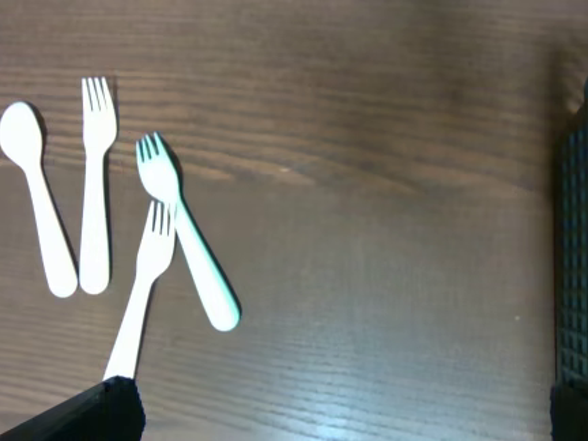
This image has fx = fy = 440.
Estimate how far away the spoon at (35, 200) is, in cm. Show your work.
True span ≈ 15.9 cm
Edges: (12, 104), (59, 296)
Span in pixels = sqrt((59 - 12)^2 + (296 - 104)^2) = 198 px
Depth = focal length * true span / span in pixels = 440 * 15.9 / 198 = 35.3 cm
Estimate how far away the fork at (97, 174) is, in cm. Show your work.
True span ≈ 16.9 cm
Edges: (96, 293), (99, 78)
Span in pixels = sqrt((99 - 96)^2 + (293 - 78)^2) = 215 px
Depth = focal length * true span / span in pixels = 440 * 16.9 / 215 = 34.6 cm
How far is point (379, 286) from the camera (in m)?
0.314
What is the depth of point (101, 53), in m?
0.348
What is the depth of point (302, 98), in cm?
32.9
